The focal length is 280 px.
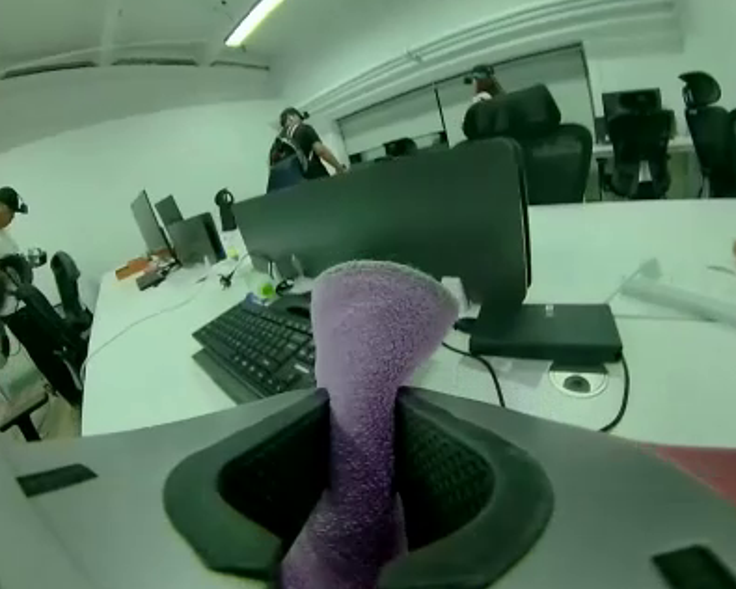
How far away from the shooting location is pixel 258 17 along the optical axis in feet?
6.146

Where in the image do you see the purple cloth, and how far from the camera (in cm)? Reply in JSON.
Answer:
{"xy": [373, 319], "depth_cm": 10.4}

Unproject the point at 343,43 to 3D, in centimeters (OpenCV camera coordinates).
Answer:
(-31.3, -318.1, 273.7)

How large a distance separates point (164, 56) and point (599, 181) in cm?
547.0

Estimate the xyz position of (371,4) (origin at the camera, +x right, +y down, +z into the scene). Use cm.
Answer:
(5.1, -333.4, 224.0)

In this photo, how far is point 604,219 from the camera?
1.922 ft

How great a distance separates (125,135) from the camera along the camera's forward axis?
2.466 metres

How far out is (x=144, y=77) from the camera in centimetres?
242.6

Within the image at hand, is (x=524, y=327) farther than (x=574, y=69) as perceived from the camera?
No

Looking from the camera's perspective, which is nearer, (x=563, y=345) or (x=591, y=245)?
(x=563, y=345)

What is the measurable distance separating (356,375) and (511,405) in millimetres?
252

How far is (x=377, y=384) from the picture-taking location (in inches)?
3.74

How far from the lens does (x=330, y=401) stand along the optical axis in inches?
3.85

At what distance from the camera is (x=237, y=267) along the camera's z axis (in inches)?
35.57

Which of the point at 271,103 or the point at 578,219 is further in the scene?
the point at 271,103

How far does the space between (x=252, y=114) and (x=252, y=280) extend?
4.348 meters

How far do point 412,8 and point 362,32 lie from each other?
73.6 centimetres

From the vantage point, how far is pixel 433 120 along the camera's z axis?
3115 millimetres
